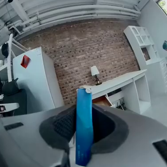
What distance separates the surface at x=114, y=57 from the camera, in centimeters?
The surface at x=114, y=57 sits about 143.8 centimeters away.

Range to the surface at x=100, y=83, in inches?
It's about 49.9 inches away.

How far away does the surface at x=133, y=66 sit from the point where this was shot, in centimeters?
149.6 centimeters from the camera.

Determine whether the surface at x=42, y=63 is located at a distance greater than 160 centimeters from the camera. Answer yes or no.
no

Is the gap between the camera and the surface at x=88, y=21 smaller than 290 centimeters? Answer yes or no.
yes

